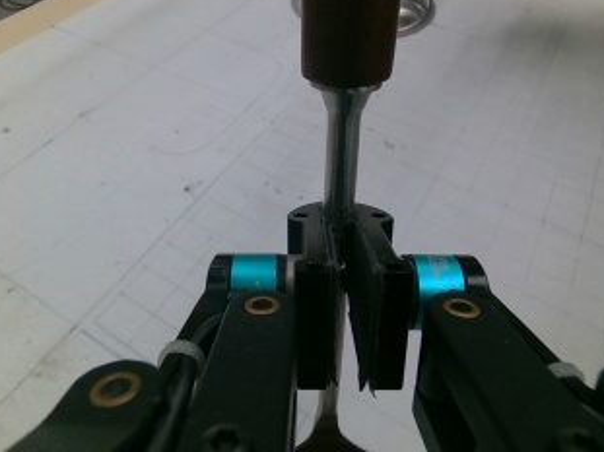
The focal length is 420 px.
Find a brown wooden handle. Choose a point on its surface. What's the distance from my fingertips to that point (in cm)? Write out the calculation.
Where the fingertips would meet: at (331, 246), depth: about 11.4 cm
Brown wooden handle: at (348, 12), depth: about 8.0 cm
Ahead = object depth - fingertip depth = 8.0 - 11.4 = -3.4 cm
Right of the fingertips: about 0.1 cm
Down from the fingertips: about -4.7 cm
Straight-line distance = sqrt(ahead^2 + right^2 + down^2) = sqrt((-3.4)^2 + 0.1^2 + (-4.7)^2) = 5.8 cm
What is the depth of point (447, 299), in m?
0.07
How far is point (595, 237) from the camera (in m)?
0.26
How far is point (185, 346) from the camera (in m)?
0.07
